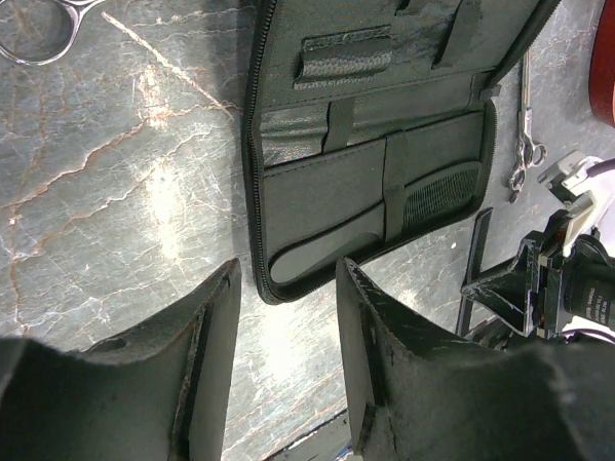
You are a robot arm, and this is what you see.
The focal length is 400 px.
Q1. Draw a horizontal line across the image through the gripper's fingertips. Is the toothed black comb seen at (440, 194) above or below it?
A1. Above

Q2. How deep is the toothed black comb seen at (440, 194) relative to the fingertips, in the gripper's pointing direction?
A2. 13.1 cm

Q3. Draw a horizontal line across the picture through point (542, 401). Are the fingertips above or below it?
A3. Above

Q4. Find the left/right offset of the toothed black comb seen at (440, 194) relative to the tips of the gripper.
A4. Right: 11.7 cm

